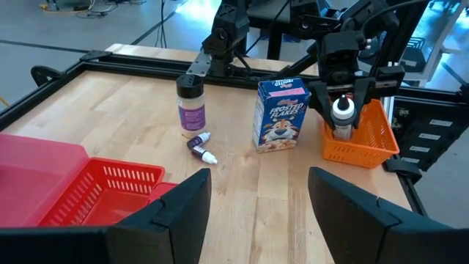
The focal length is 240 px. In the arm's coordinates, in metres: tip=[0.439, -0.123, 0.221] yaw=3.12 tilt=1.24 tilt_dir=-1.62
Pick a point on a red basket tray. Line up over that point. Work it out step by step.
Red basket tray: at (95, 192)
Spot straight below the gripper: below the picture
Error right in the picture ~ -0.197 m
Error up in the picture ~ 0.135 m
Picture right, in the arm's axes = (cos(yaw), sin(yaw)) = (cos(3.12), sin(3.12)) = (-1.000, 0.022)
Picture up, in the arm's axes = (-sin(yaw), cos(yaw)) = (-0.022, -1.000)
Move = error right * picture right + error up * picture up = -0.197 * (-1.000, 0.022) + 0.135 * (-0.022, -1.000) = (0.194, -0.139) m
Target = tip + move = (0.439, -0.123) + (0.194, -0.139) = (0.633, -0.262) m
Distance to move = sqrt(0.194**2 + (-0.139)**2) = 0.239 m
Lined up before moving (within 0.02 m)? 0.239 >= 0.02, so no
